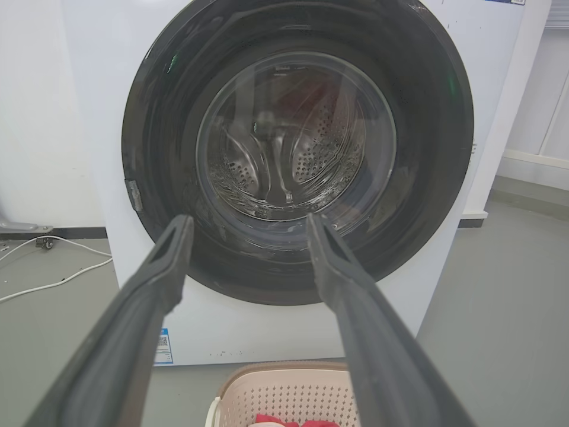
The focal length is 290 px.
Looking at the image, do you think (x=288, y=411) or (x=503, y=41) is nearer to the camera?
(x=503, y=41)

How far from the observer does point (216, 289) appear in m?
0.491

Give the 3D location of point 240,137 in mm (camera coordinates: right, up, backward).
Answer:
(-71, 121, -456)

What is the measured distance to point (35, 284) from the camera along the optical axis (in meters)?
0.832

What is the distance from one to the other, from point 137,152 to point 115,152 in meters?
0.048

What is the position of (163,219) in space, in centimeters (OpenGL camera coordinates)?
(-18.1, -0.9, -42.1)

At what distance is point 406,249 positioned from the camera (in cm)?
49.9

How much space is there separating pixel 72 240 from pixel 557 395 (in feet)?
4.917

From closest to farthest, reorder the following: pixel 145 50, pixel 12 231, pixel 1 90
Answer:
pixel 145 50 → pixel 1 90 → pixel 12 231

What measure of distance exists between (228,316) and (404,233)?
35.4 centimetres

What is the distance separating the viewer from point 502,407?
63.1cm

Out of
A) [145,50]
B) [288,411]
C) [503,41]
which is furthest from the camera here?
[288,411]

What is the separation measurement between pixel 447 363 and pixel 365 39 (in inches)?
28.72

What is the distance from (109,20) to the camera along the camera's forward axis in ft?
1.063

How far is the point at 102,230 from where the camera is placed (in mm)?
1066

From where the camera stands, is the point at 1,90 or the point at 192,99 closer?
the point at 192,99

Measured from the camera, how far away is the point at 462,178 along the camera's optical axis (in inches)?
17.74

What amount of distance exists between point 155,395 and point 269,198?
1.524 feet

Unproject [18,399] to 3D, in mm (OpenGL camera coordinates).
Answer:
(-551, -389, -540)

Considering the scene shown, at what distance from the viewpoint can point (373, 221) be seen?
19.43 inches

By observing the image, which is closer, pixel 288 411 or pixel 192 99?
pixel 192 99

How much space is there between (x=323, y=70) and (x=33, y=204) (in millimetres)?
1144

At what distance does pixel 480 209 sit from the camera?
1.341m
